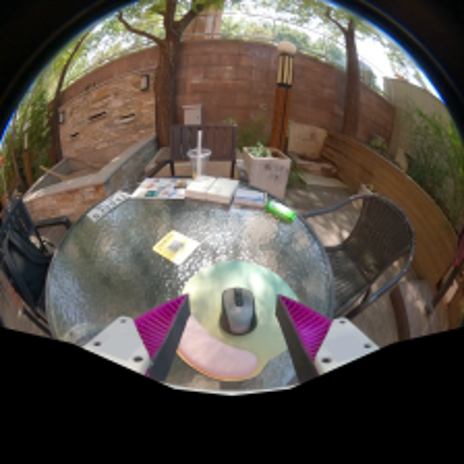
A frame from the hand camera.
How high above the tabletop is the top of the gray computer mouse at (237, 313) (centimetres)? Its top is 4.1 cm up.
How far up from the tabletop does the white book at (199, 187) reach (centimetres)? It's 3.6 cm tall.
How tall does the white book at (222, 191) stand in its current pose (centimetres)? I'd say 3.4 cm.
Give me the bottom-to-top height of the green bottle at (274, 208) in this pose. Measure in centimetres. It's 2.6 cm tall.
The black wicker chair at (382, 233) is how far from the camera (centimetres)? Close to 69.5 cm.
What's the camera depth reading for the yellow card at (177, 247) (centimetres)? 41.4 cm or so.
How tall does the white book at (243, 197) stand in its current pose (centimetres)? Its top is 2.2 cm up.
